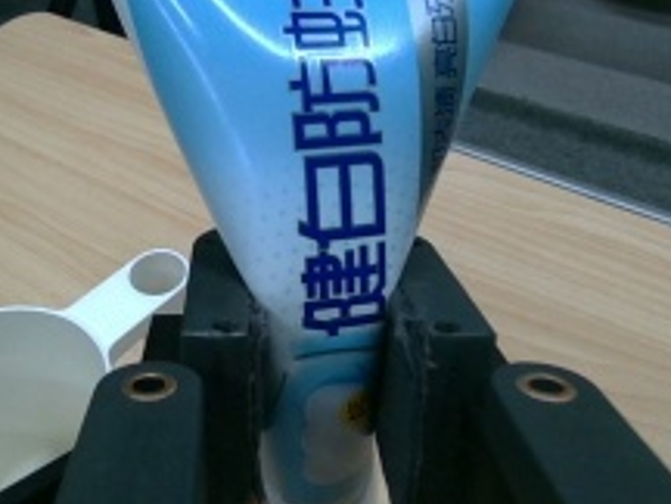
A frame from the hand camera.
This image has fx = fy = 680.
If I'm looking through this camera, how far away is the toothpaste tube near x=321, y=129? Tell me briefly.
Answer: Roughly 78 mm.
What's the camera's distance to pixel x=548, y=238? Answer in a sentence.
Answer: The depth is 383 mm.
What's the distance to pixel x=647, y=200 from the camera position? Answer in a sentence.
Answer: Pixel x=647, y=200 sits about 1305 mm away.
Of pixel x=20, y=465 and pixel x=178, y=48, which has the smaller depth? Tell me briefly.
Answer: Pixel x=178, y=48.
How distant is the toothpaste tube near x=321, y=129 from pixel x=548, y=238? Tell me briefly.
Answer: Looks like 326 mm.
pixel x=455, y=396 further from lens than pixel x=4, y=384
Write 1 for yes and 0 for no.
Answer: 0
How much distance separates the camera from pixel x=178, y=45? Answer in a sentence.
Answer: The camera is 76 mm from pixel x=178, y=45.
